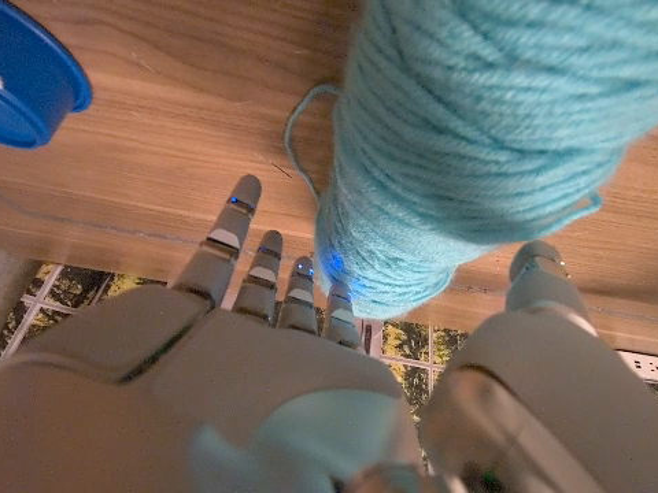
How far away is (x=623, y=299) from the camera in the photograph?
16.18 inches

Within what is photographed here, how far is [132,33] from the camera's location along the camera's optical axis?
18.5 centimetres

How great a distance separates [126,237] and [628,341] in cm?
94.1

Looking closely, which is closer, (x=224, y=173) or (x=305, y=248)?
(x=224, y=173)

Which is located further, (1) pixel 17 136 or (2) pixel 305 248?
(2) pixel 305 248

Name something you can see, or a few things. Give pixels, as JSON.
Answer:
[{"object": "skein", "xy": [499, 123]}]

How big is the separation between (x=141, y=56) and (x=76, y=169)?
0.643ft

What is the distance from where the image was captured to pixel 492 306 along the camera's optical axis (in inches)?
20.36

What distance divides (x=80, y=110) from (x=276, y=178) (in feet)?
0.50

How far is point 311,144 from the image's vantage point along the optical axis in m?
0.24

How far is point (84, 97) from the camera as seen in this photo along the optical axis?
232 millimetres

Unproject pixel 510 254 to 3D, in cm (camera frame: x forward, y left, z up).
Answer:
(34.0, -20.8, -0.8)

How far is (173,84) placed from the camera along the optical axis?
212mm

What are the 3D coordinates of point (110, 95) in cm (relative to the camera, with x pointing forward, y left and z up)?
(23.0, 15.7, 10.1)

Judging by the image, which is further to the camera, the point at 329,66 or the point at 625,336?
the point at 625,336

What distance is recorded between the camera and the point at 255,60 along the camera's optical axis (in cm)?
18.6

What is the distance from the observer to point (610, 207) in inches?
9.85

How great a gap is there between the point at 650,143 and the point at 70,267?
0.92 m
